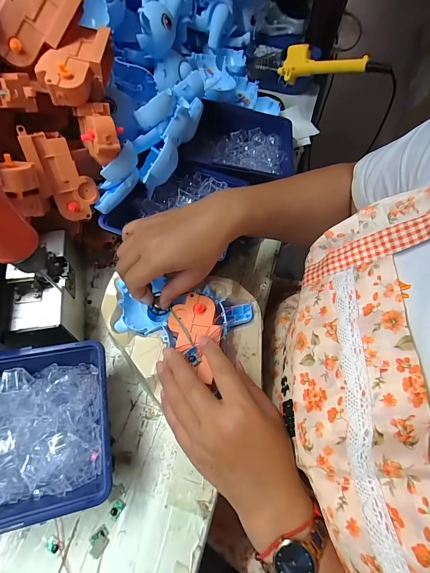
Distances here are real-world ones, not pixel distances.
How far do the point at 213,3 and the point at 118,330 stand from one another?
1.860ft

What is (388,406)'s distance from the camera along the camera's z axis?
184 mm

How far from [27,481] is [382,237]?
36.8 cm

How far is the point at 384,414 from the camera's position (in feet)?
0.599

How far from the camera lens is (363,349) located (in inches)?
8.23

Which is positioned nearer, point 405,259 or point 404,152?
point 405,259

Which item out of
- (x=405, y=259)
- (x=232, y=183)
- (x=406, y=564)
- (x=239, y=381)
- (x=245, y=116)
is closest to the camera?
(x=406, y=564)

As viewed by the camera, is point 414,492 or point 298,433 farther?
point 298,433

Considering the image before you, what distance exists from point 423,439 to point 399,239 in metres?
0.135

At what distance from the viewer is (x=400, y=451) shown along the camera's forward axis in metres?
0.157

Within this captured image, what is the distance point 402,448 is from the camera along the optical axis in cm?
15.8

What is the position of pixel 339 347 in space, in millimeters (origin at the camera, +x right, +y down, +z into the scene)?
(95, 46, 223)

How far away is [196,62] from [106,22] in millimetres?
230

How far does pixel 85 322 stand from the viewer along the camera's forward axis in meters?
0.374

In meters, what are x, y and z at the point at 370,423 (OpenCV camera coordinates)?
(0.098, 0.086, 0.185)

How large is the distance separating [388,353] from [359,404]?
39 millimetres

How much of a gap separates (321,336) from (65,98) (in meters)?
0.330

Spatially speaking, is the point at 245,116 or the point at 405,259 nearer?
the point at 405,259

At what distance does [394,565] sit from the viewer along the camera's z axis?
0.150m

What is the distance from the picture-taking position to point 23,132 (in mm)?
295

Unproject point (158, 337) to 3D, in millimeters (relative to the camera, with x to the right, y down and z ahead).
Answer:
(-61, 55, 316)

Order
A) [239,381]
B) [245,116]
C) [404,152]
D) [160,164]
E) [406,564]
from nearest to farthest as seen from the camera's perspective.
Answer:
1. [406,564]
2. [239,381]
3. [404,152]
4. [160,164]
5. [245,116]

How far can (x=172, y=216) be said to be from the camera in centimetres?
29.5
